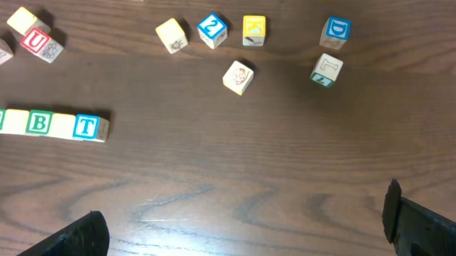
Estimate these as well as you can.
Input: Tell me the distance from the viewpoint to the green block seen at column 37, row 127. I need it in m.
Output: 0.347 m
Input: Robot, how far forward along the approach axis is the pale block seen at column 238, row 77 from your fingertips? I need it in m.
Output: 0.285 m
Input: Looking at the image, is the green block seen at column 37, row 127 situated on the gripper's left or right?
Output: left
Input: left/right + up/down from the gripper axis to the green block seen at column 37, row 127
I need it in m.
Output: left: 0.259 m, then down: 0.073 m
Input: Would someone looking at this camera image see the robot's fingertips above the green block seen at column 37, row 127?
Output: no
